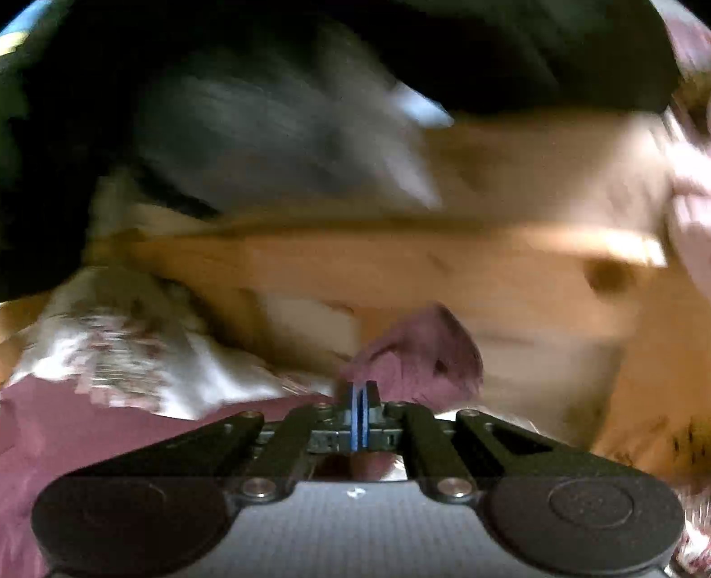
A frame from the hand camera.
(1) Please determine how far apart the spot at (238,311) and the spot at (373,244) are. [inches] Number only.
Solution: 6.0
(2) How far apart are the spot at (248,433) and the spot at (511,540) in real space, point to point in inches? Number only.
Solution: 2.6
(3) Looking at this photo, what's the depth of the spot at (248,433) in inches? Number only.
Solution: 3.0
